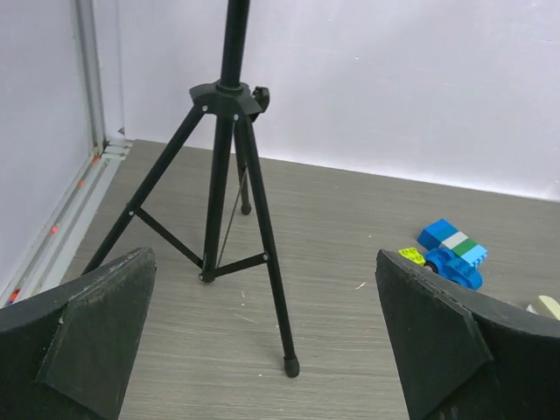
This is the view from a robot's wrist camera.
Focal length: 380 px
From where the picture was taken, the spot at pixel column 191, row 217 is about 632 mm away.
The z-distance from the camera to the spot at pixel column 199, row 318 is 490 mm.
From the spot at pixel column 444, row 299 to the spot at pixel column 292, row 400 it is 393 mm.
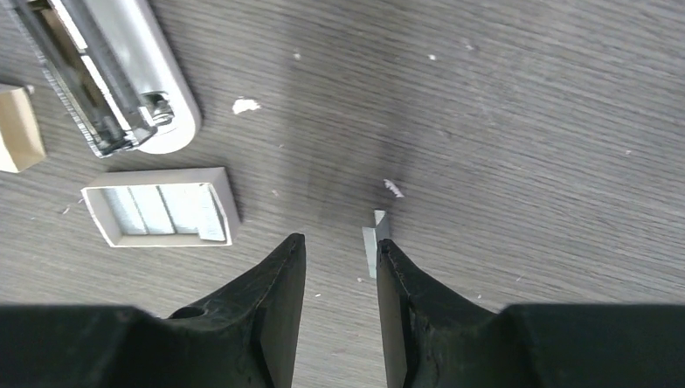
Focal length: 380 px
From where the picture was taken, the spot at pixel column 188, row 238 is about 161 mm away.
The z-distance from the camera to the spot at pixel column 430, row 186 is 148 mm.
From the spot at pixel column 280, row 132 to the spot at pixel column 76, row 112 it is 63 mm.
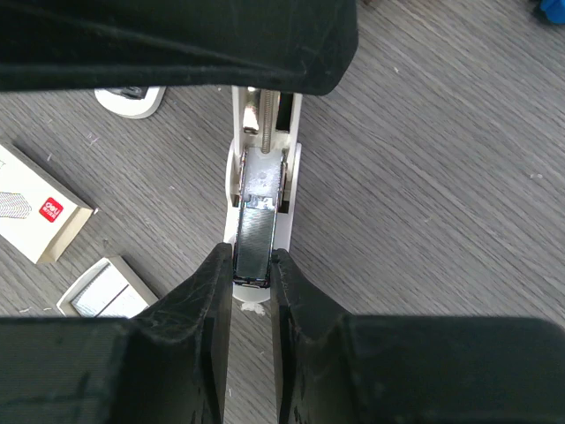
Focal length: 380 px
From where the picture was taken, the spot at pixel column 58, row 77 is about 43 mm away.
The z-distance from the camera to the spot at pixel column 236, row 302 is 164 mm.
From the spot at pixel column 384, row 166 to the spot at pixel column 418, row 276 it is 48 mm.
